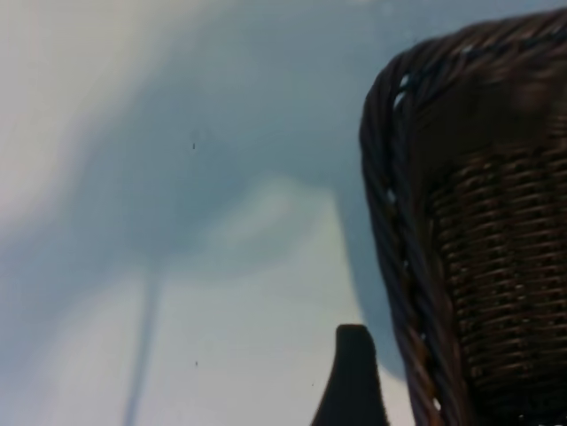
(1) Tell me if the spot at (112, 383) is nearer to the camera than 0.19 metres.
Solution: No.
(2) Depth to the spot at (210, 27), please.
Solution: 0.248 metres.
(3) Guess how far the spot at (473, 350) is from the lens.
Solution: 0.242 metres.
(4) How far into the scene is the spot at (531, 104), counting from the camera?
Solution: 0.235 metres.
